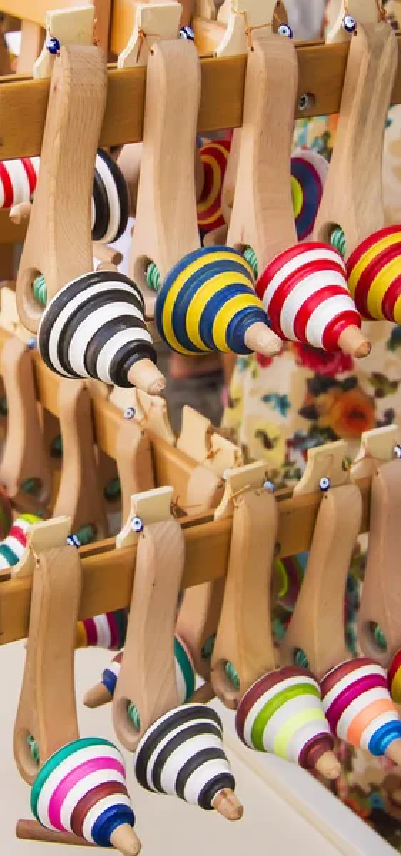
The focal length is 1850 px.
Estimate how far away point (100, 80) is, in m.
0.837
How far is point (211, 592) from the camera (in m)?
1.034
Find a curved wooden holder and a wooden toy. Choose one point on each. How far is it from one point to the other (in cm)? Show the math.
Curved wooden holder: at (64, 179), depth ≈ 85.3 cm
Wooden toy: at (66, 230), depth ≈ 85.8 cm
Gap across the image ≈ 2.3 cm
Depth gap = 85.8 - 85.3 = 0.5 cm
Straight-line distance = √(gap across the image² + depth gap²) = √(2.3² + 0.5²) = 2.4 cm
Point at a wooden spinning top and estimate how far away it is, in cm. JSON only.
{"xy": [100, 333], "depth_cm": 83.3}
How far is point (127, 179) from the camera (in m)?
0.974
